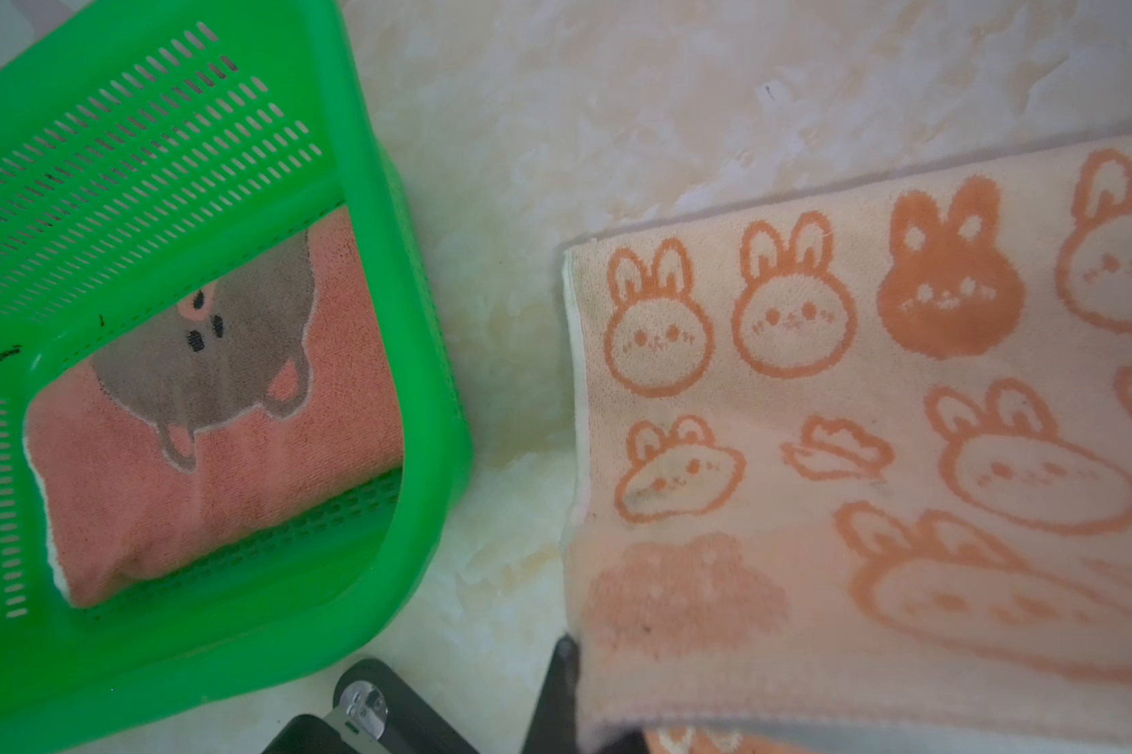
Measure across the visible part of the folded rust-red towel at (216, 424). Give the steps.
Physical size ≈ 13.5 cm
Edges: (162, 313), (267, 526)
Apparent size = √((267 - 162)² + (526 - 313)²) = 237 px
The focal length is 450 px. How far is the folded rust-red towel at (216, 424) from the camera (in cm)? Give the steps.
Depth = focal length × physical size / apparent size = 450 × 13.5 / 237 = 25.6 cm
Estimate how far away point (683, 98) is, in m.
0.225
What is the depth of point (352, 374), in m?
0.229
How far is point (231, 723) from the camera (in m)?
0.258
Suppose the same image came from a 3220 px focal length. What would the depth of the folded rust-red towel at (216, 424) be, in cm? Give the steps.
Depth = focal length × physical size / apparent size = 3220 × 13.5 / 237 = 183.4 cm
